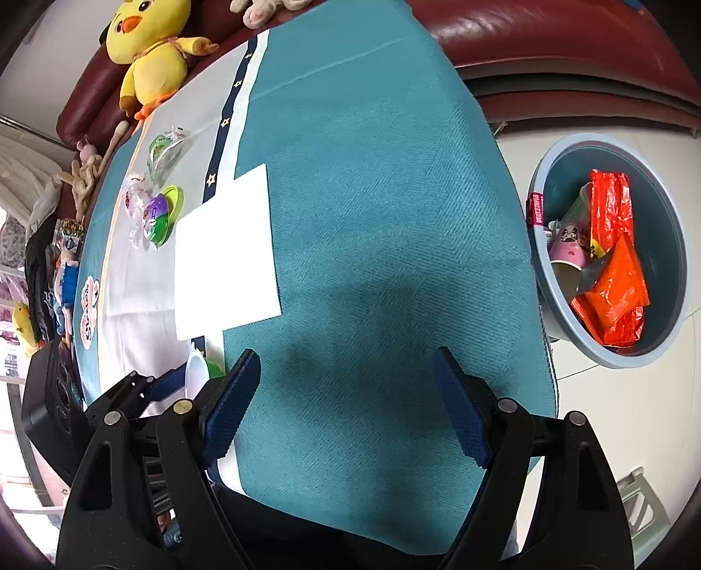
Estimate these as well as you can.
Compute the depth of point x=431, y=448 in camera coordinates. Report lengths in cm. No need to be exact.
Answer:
13
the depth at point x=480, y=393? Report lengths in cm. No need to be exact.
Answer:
8
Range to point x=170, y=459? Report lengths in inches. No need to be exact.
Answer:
2
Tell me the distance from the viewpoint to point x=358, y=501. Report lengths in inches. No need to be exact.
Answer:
5
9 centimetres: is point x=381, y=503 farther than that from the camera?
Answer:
Yes
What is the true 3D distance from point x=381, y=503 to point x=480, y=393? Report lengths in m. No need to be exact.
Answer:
0.12
